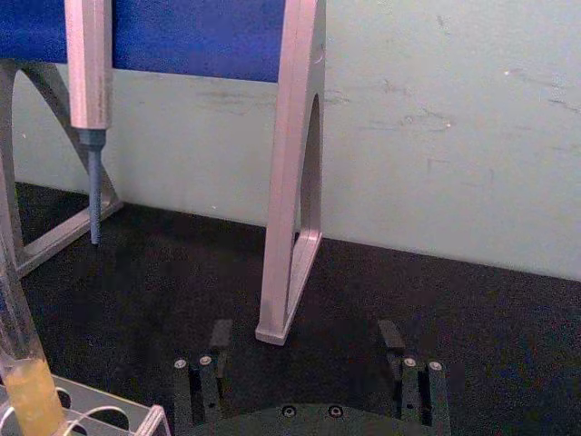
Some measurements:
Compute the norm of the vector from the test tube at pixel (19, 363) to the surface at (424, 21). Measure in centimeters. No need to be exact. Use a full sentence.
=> The vector from the test tube at pixel (19, 363) to the surface at (424, 21) has a length of 38 centimetres.
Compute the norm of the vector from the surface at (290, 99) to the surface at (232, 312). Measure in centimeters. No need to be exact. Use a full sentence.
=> The vector from the surface at (290, 99) to the surface at (232, 312) has a length of 20 centimetres.
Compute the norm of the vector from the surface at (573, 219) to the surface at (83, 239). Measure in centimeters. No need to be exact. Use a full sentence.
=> The vector from the surface at (573, 219) to the surface at (83, 239) has a length of 54 centimetres.
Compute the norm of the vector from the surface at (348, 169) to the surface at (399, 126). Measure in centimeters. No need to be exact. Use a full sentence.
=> The vector from the surface at (348, 169) to the surface at (399, 126) has a length of 7 centimetres.
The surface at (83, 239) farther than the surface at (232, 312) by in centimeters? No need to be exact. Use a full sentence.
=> The range offset of the surface at (83, 239) beyond the surface at (232, 312) is 9 centimetres.
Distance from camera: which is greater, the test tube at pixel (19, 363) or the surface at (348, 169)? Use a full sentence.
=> Of the test tube at pixel (19, 363) and the surface at (348, 169), the one with the larger depth is the surface at (348, 169).
